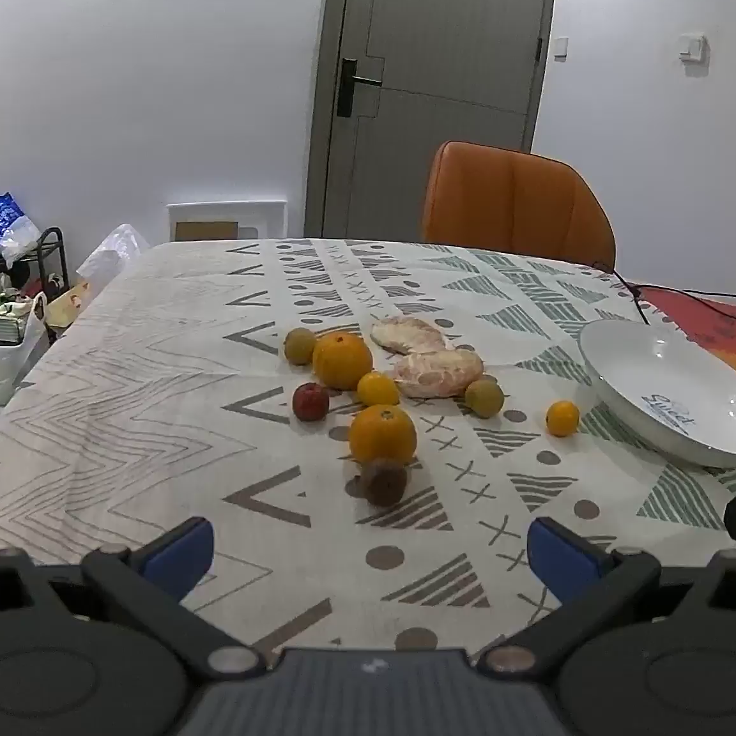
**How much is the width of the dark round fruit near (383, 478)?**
Approx. 24mm.

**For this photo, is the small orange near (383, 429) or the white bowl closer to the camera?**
The small orange.

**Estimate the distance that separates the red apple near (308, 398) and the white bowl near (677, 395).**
Approx. 332mm.

